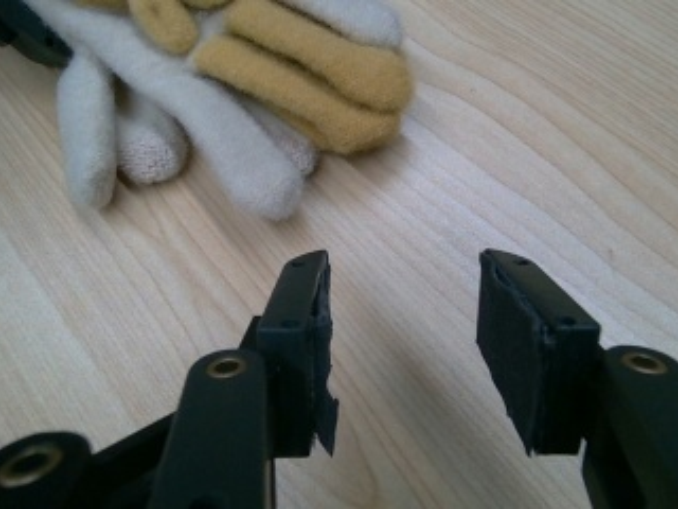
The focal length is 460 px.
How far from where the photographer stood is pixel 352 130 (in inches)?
5.78

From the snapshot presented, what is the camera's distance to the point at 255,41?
0.151 metres

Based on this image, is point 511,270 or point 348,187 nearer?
point 511,270

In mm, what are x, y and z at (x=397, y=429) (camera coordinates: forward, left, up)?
(126, -16, -48)

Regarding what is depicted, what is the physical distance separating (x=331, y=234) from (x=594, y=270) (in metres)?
0.083

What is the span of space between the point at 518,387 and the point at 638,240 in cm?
9.6

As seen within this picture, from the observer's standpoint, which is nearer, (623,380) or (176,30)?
(623,380)

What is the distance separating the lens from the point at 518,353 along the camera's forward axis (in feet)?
0.250

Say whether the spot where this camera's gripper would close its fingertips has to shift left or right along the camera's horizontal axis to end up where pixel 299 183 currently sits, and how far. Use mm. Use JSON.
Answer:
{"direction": "left", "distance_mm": 28}

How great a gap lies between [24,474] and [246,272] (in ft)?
0.313

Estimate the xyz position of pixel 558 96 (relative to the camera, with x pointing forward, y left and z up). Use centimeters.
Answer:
(16.4, -8.0, 5.8)

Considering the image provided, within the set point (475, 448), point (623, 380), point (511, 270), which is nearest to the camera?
point (623, 380)

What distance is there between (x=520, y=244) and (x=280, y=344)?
10.1 cm

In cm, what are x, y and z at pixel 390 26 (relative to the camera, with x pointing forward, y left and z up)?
(14.9, -1.7, 7.4)

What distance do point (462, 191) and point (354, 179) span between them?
37 mm

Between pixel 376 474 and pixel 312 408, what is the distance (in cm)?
6.3

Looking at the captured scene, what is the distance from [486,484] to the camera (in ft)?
0.392

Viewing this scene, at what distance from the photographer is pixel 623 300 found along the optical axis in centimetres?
13.4

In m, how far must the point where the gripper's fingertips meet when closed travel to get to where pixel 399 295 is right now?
0.030

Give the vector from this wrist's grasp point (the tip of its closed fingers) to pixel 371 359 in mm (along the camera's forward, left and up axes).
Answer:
(23, 6, -24)

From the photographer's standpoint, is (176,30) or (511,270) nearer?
(511,270)

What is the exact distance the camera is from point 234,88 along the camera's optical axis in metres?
0.154

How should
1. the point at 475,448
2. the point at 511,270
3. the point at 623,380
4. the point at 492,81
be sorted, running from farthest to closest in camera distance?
1. the point at 492,81
2. the point at 475,448
3. the point at 511,270
4. the point at 623,380

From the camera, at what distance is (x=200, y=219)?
6.15 inches

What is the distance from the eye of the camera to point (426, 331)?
0.136 m

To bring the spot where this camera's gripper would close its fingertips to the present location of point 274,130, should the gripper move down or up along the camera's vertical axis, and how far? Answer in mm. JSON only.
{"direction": "up", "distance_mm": 48}

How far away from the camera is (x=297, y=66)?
150 mm
